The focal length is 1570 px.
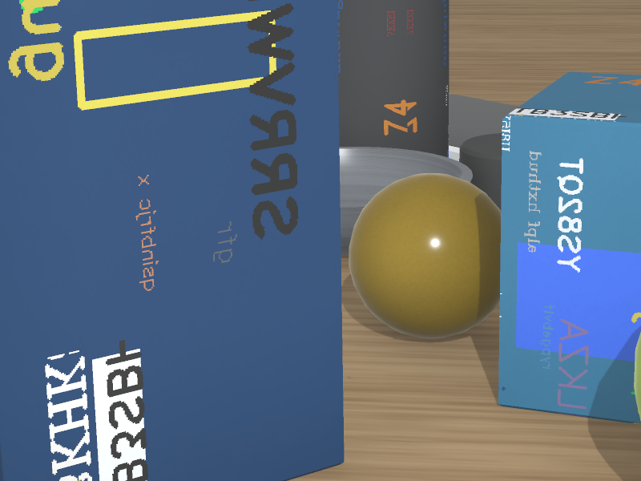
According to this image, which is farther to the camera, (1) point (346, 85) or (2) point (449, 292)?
(1) point (346, 85)

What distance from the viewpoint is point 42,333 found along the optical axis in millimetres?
287

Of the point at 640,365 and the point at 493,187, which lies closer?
the point at 640,365

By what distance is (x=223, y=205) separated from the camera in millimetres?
303

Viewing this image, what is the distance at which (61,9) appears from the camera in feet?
0.901

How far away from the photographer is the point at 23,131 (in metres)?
0.276

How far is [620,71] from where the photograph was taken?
785 millimetres

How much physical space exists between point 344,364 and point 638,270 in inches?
3.34

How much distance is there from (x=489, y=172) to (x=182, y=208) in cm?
22.0

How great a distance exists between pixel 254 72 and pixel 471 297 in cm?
11.4

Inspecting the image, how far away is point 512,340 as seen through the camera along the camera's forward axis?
1.177ft

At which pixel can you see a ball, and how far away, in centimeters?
(428, 256), 38.7 centimeters

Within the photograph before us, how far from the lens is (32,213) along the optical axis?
28.0cm

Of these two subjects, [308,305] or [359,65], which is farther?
[359,65]

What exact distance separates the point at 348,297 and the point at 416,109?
0.377 feet

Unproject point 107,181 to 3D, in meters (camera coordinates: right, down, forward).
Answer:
(-0.039, -0.011, 0.287)

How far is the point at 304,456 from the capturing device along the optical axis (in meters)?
0.328

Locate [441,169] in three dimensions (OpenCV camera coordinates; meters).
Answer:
(0.040, -0.023, 0.513)
